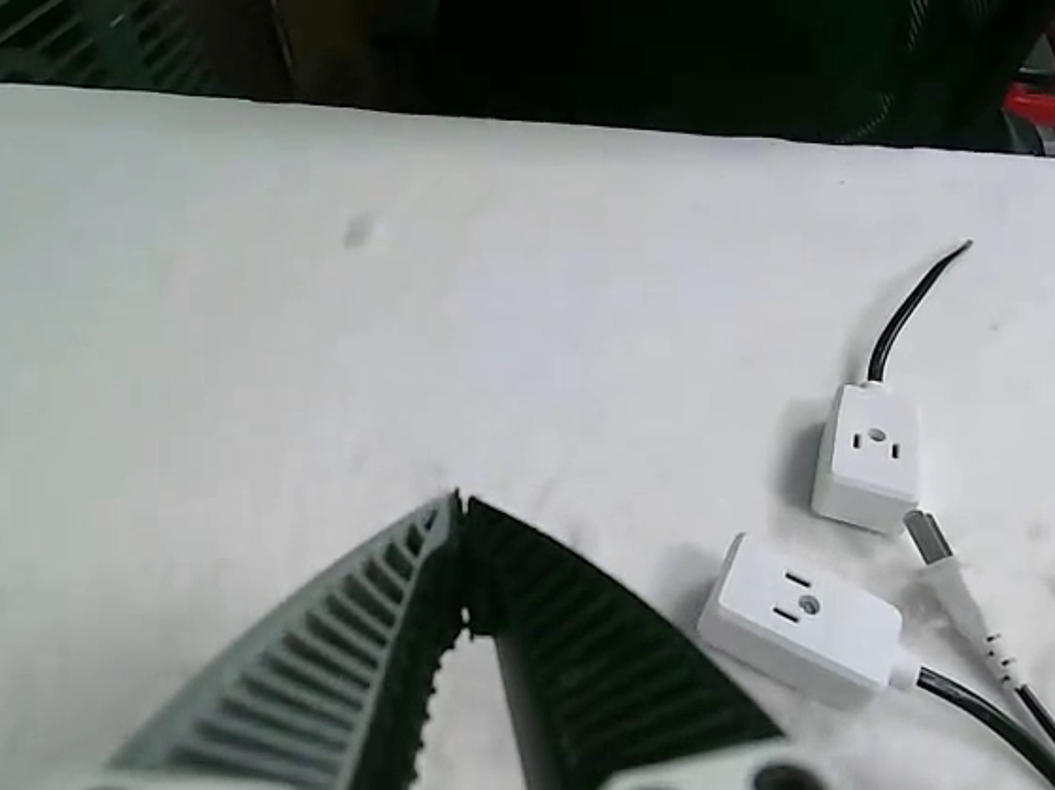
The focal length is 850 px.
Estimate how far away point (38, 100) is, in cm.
48.6
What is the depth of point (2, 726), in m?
0.229
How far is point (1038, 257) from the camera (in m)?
0.385
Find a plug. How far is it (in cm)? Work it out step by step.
Position in the image: (799, 625)
Endpoints: (718, 584), (914, 681)
Size in the image = sqrt((914 - 718)^2 + (681 - 584)^2) = 219 px
Actual size: about 5.7 cm
Depth = focal length * actual size / size in the image = 850 * 5.7 / 219 = 22.1 cm
